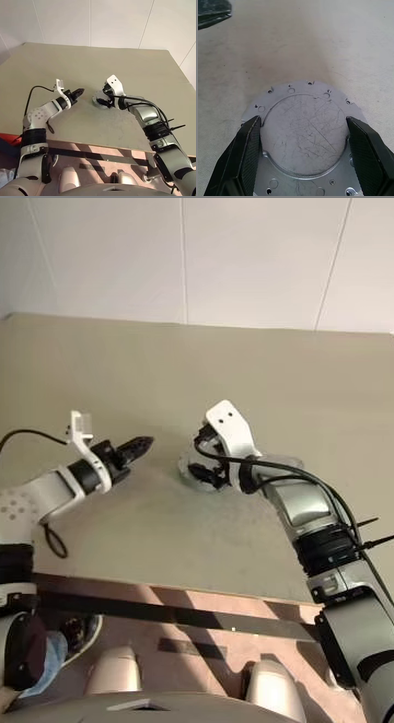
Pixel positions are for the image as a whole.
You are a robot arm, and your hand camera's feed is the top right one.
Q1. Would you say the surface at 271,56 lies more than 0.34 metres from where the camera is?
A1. No.

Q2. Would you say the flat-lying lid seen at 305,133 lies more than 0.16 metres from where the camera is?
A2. No.

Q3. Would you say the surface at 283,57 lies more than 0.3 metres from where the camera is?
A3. No.

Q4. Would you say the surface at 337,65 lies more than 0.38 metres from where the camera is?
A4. No.

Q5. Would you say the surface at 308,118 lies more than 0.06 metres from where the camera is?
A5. Yes.

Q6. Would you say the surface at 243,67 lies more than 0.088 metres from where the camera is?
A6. Yes.

